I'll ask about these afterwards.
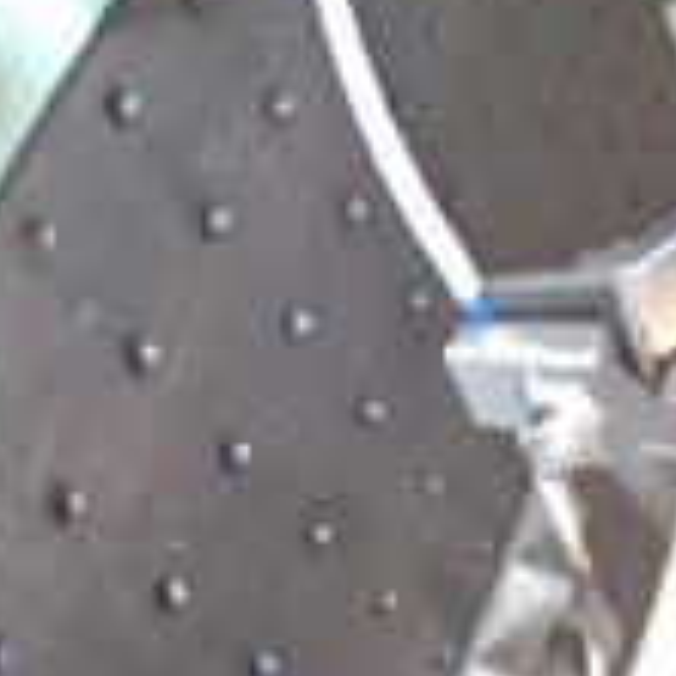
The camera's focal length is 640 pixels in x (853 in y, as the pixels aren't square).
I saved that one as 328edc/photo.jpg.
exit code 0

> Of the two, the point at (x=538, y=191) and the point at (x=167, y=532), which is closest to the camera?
point at (x=167, y=532)
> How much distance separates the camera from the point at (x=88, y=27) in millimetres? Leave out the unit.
97
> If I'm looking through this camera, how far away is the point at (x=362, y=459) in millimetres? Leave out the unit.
144
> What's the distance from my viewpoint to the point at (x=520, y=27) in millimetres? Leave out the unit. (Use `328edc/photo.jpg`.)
184
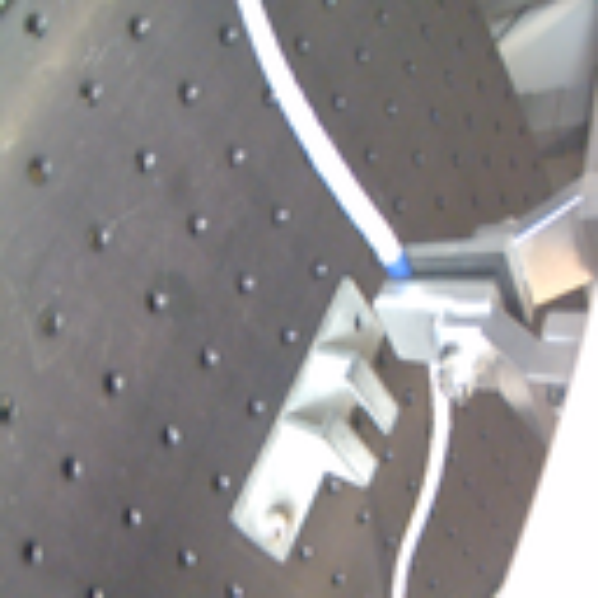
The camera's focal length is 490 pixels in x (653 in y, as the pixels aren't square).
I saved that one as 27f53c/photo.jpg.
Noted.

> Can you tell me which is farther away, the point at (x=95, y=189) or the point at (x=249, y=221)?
point at (x=249, y=221)
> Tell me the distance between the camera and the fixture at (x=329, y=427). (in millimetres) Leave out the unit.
167
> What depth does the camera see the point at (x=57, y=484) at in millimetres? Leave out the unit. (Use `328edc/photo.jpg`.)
104
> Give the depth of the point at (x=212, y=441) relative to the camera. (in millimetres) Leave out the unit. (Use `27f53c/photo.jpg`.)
169
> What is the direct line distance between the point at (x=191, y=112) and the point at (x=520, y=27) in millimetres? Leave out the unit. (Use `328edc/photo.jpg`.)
114
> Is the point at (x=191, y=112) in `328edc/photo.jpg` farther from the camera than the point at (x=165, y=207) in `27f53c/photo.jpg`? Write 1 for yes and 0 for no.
0
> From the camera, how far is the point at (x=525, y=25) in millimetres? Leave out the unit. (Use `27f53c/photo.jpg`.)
938
